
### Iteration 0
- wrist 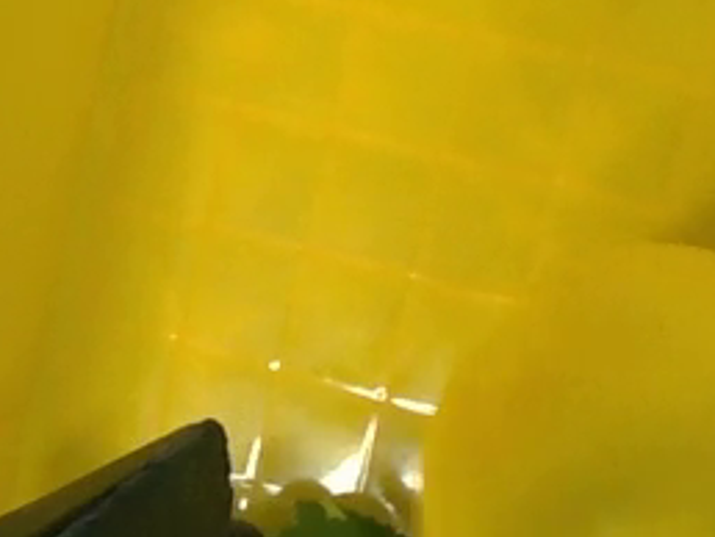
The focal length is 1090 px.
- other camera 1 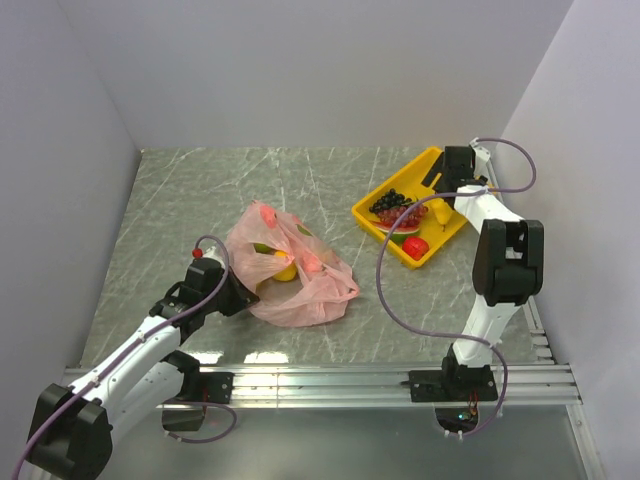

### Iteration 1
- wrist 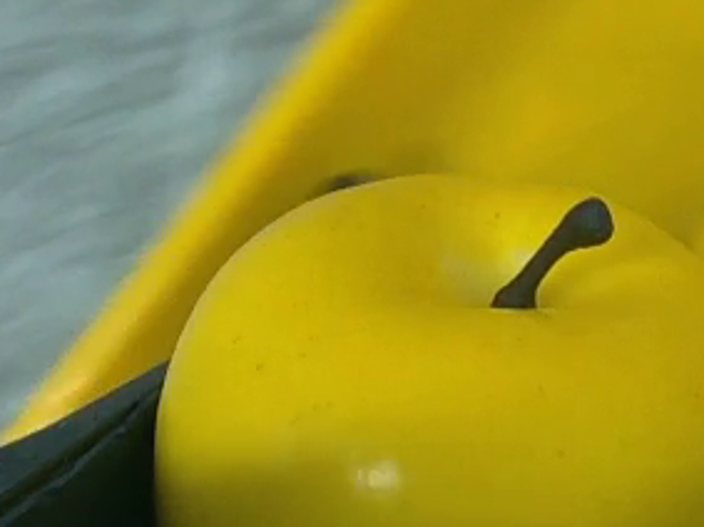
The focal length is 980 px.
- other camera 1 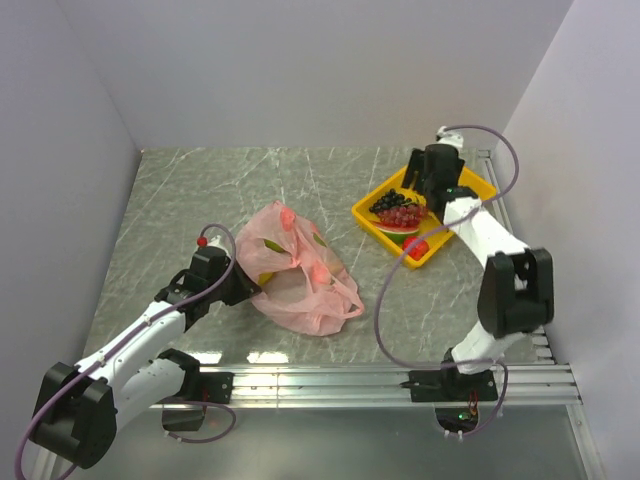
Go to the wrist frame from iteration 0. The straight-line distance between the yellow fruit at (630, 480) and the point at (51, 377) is 15 centimeters.
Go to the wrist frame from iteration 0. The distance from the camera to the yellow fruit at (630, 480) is 15 centimeters.
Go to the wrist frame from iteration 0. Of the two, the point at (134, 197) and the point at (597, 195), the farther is the point at (134, 197).
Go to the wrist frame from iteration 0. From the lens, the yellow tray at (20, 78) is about 24 centimeters away.
